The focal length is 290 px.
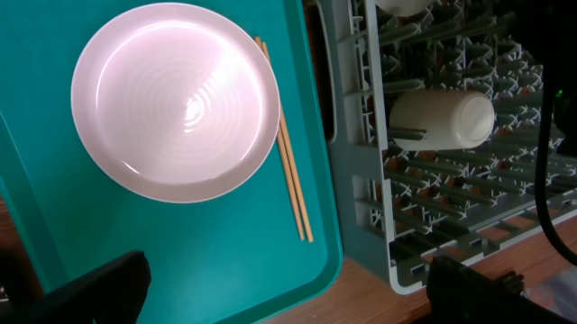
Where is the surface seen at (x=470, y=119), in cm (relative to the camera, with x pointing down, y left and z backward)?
(-4.3, -17.5, -28.1)

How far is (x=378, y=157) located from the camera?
0.909ft

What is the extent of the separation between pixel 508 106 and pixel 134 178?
19.78 inches

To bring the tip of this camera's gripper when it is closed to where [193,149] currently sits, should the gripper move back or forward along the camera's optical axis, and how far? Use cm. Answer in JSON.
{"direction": "forward", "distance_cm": 20.4}

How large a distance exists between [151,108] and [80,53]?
0.074 meters

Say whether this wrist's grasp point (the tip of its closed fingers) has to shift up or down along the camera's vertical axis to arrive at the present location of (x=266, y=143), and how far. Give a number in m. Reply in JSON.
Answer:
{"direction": "up", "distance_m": 0.055}

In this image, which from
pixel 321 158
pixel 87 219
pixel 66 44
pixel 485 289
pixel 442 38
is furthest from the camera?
pixel 442 38

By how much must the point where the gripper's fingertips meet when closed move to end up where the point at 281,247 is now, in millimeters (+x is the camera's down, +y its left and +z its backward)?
(70, 9, -262)

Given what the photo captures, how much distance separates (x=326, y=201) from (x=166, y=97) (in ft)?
0.700

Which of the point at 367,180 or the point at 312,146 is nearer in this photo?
the point at 367,180

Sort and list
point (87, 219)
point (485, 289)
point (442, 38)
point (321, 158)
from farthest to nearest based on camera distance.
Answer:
1. point (442, 38)
2. point (321, 158)
3. point (87, 219)
4. point (485, 289)

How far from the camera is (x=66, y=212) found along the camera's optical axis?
272mm

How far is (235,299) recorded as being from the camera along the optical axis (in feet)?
1.132

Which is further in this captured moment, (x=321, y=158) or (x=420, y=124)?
(x=321, y=158)

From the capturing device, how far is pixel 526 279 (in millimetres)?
558

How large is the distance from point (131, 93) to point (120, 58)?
32 mm

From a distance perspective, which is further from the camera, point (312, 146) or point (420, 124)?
point (312, 146)

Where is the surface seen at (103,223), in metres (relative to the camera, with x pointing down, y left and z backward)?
(0.059, 0.182, -0.284)

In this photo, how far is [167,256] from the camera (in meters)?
0.310

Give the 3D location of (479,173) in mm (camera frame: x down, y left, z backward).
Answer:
(16, -297, -455)

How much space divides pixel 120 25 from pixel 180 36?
0.051 meters

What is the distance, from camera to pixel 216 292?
0.336 m

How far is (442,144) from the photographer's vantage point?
0.984 feet

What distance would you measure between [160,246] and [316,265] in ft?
0.631

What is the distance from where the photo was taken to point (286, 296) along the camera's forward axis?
1.194 ft

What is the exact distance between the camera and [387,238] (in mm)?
292

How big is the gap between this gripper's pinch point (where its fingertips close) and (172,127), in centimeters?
23.6
